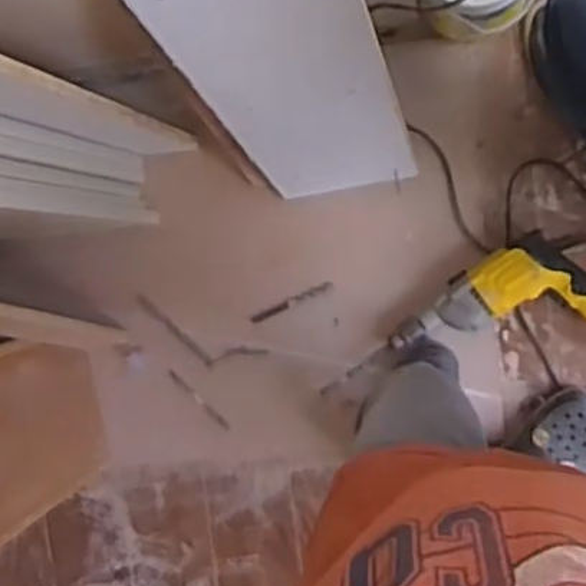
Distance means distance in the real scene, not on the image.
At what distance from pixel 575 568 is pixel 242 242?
3.467 feet

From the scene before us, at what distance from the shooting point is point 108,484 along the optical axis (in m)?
1.546

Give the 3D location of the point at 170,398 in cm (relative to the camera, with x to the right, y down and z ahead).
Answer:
(-20.7, 17.7, 148.1)

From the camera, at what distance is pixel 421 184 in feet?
4.376

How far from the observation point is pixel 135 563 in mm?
1567

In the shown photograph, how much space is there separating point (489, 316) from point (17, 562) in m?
0.964

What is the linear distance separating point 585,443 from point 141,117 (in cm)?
80.3

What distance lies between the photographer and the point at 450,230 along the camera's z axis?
52.31 inches

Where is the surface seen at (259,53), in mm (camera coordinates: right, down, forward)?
(-36, -258, 929)

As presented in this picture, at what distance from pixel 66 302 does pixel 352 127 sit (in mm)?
648

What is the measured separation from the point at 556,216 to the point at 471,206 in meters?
0.127

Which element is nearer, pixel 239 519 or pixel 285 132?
pixel 285 132

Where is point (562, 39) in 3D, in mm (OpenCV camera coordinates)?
(277, -261, 877)

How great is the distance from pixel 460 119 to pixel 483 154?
0.207 feet

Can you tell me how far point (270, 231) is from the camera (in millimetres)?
1386

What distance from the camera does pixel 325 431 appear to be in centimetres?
144.0

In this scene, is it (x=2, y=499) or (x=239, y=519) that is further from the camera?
(x=239, y=519)

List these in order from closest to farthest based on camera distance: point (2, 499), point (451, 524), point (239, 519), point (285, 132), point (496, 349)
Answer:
1. point (451, 524)
2. point (285, 132)
3. point (2, 499)
4. point (496, 349)
5. point (239, 519)

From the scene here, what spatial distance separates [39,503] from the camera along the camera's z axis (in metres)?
1.324

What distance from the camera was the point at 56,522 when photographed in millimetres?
1581

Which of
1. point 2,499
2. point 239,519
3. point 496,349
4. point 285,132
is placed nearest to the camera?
point 285,132

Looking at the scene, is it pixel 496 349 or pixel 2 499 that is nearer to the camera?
pixel 2 499

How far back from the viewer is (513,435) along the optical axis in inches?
53.54
